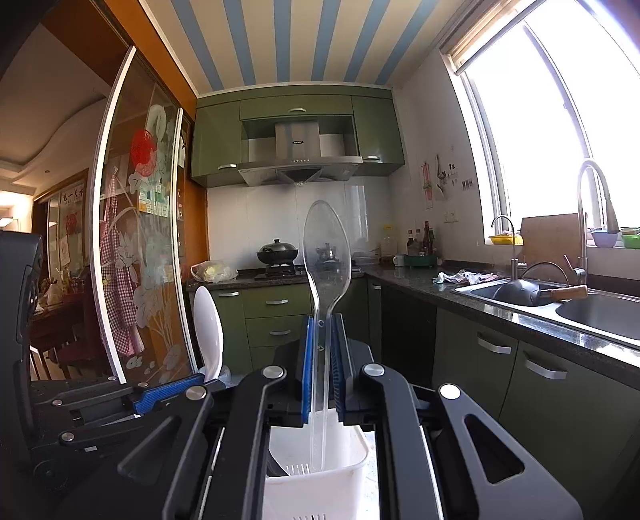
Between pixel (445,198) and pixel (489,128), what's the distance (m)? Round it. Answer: roughly 0.61 m
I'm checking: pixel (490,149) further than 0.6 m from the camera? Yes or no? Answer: yes
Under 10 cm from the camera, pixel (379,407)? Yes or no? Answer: yes
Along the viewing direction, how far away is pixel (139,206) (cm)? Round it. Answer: roughly 107 cm
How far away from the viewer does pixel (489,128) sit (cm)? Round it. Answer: roughly 108 cm
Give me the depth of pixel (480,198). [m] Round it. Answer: roughly 1.18 m
